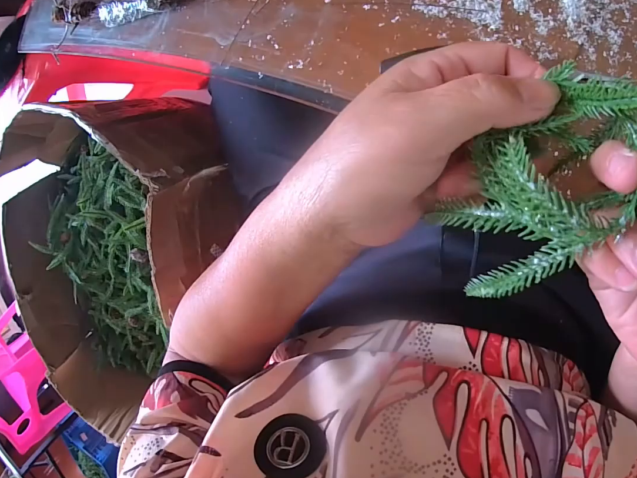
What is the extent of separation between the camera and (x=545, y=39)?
0.570 ft

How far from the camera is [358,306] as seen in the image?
0.301m

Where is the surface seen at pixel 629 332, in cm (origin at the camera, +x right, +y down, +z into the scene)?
(14.9, 4.2, 12.3)

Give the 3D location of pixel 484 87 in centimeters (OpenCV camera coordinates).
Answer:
(5.2, -5.3, 10.6)

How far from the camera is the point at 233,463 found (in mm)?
159

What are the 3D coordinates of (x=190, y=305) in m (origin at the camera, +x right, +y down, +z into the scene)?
(-0.093, 0.043, 0.243)

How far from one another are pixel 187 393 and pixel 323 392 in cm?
10.0

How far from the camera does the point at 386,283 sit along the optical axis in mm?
291

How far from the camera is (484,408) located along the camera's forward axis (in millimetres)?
170

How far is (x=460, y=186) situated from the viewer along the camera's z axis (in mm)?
141

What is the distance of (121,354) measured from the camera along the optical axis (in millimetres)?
796

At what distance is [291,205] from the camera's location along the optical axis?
0.508 feet

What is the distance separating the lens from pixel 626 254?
9.6 cm
